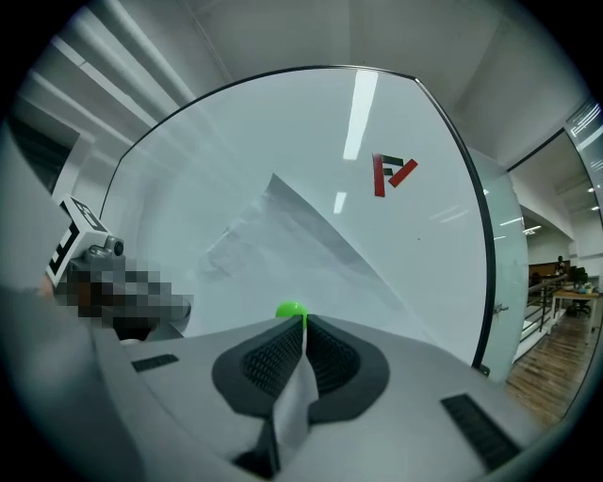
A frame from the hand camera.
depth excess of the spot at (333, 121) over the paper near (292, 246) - 23 mm
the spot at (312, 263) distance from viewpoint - 130 mm
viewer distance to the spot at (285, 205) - 144 mm
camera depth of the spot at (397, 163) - 135 mm
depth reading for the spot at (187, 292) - 144 mm
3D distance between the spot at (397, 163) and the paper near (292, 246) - 152 mm
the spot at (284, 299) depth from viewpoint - 127 mm
